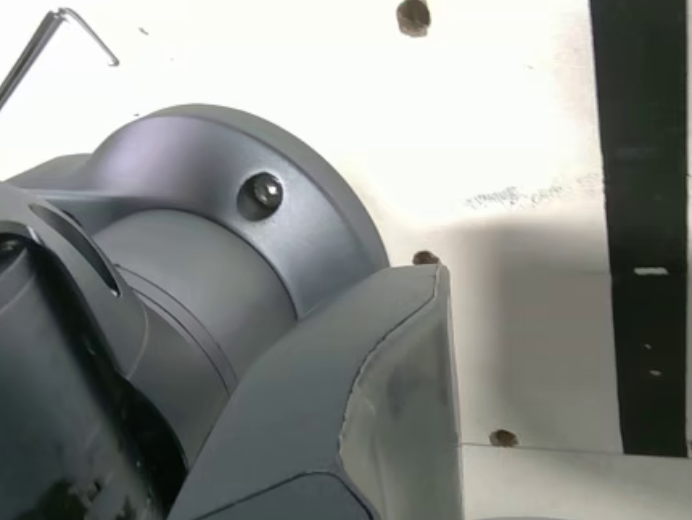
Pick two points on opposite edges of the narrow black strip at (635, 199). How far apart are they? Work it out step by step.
Actual size ≈ 2.0 cm
Endpoints: (605, 199), (687, 199)
Size in the image = 687 - 605 = 82 px
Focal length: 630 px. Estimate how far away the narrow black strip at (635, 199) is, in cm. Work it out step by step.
Distance = focal length * actual size / size in the image = 630 * 2.0 / 82 = 15.4 cm
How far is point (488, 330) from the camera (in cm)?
19.3
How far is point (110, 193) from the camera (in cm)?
17.2
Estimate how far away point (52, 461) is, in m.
0.106
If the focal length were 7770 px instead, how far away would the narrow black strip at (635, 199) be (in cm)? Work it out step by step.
Distance = focal length * actual size / size in the image = 7770 * 2.0 / 82 = 189.5 cm
